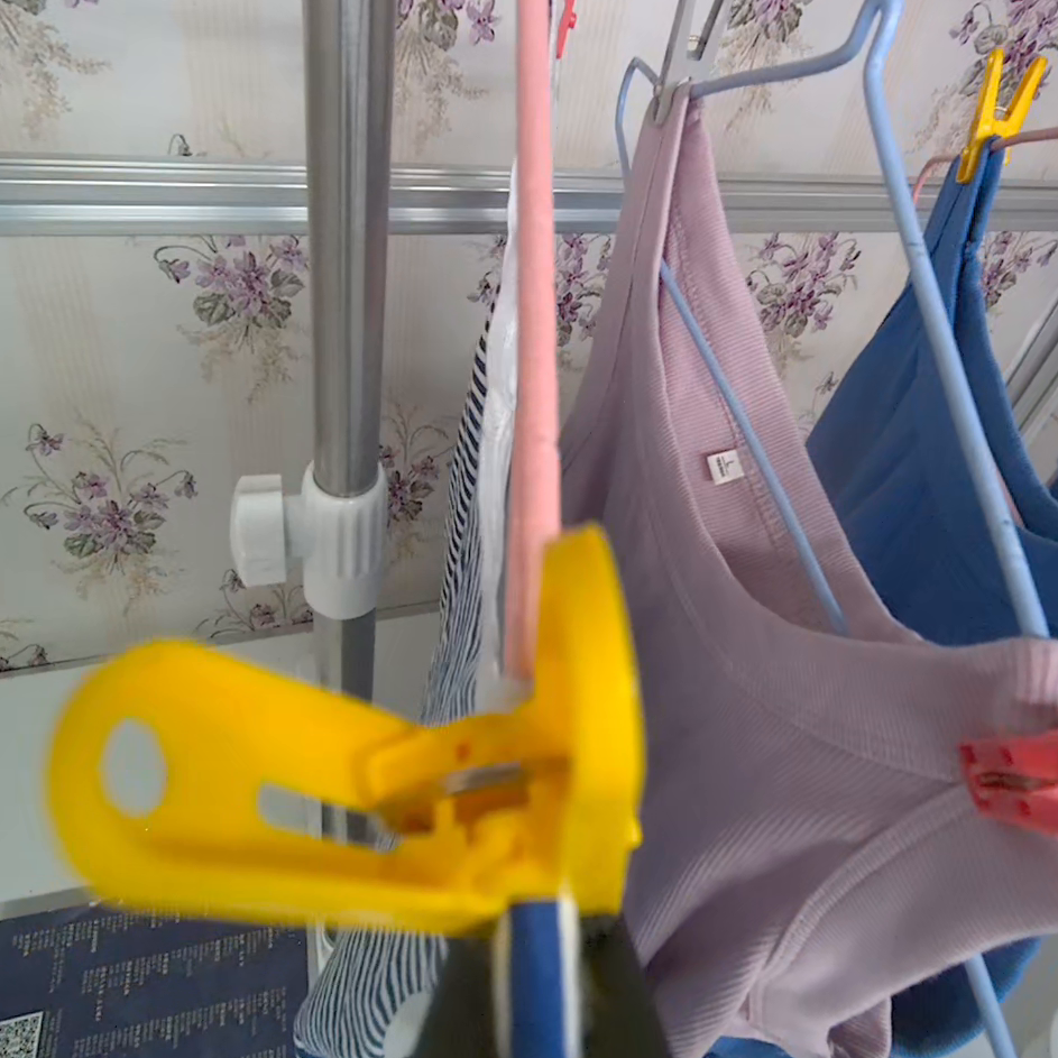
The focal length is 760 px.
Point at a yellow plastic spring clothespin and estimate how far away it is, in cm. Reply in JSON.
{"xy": [507, 794], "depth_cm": 7.1}
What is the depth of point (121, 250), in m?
0.46
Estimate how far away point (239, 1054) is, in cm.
44.1
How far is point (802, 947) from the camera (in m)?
0.20
